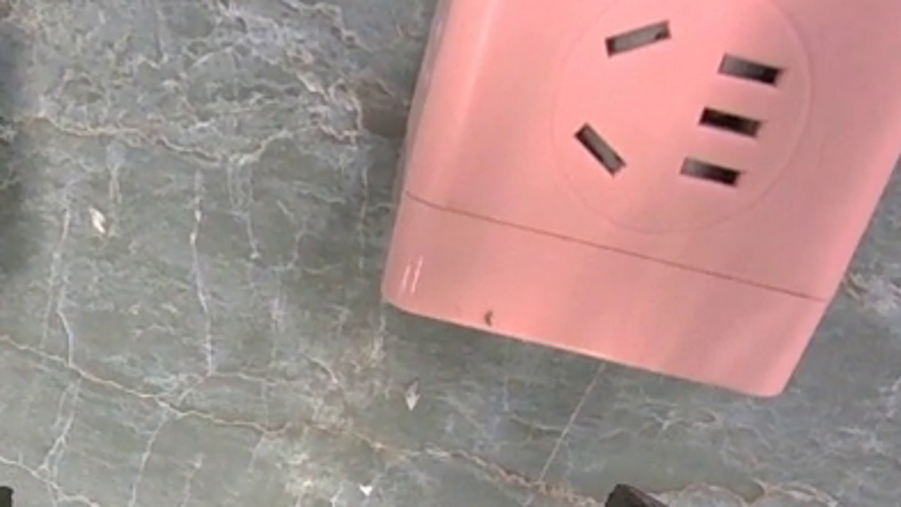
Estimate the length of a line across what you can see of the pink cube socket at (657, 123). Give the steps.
Real size ≈ 5.9 cm
Edges: (423, 67), (887, 179)
Size in the image = √((887 - 423)² + (179 - 67)²) = 477 px
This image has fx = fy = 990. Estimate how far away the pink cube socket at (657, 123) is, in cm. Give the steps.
Distance = focal length · real size / size in the image = 990 · 5.9 / 477 = 12.2 cm
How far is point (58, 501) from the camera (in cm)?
22.9
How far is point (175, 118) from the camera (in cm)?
18.7
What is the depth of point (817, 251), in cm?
12.7
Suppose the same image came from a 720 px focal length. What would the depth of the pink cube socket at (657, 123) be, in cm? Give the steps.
Distance = focal length · real size / size in the image = 720 · 5.9 / 477 = 8.9 cm
